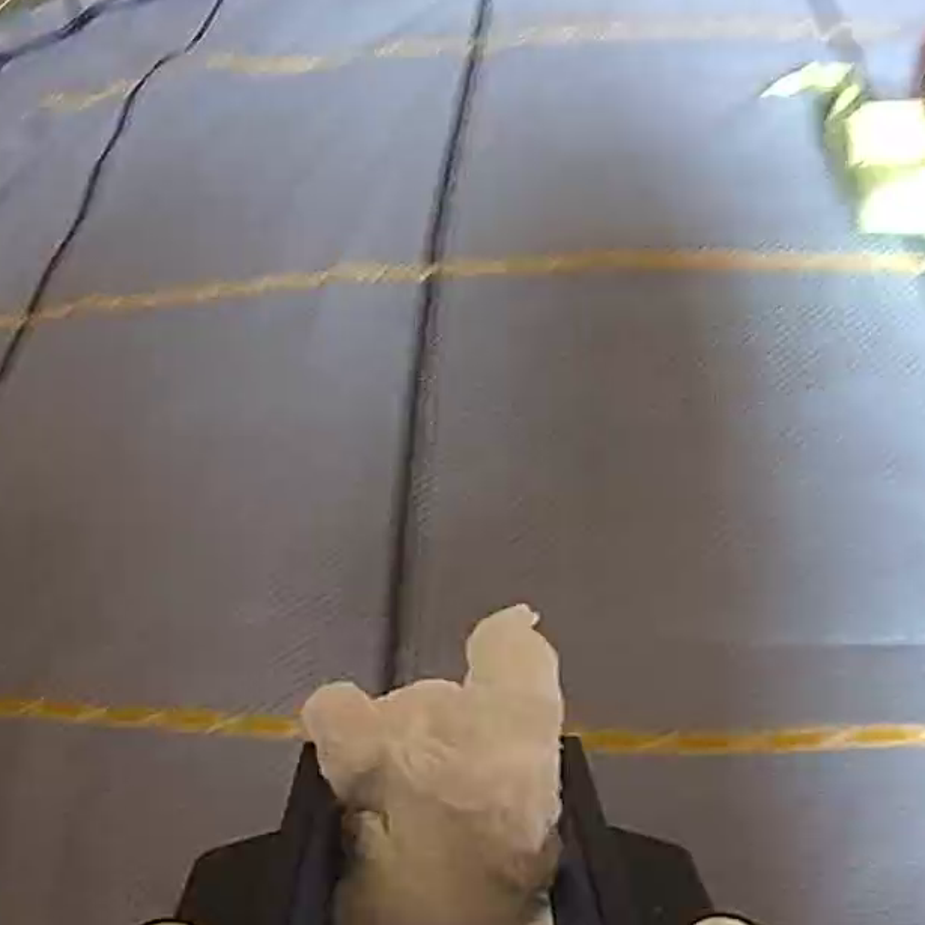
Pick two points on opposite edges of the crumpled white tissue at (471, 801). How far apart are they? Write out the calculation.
Physical span: about 2.4 cm
Endpoints: (345, 814), (560, 793)
Span in pixels = sqrt((560 - 345)^2 + (814 - 793)^2) = 216 px
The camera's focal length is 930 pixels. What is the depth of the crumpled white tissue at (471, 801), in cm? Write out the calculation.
Distance = focal length * physical span / span in pixels = 930 * 2.4 / 216 = 10.3 cm
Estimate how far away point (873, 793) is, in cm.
18.3
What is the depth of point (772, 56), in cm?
33.7
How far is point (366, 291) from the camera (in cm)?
29.6
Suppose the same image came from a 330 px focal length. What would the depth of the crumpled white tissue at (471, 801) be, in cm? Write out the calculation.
Distance = focal length * physical span / span in pixels = 330 * 2.4 / 216 = 3.7 cm
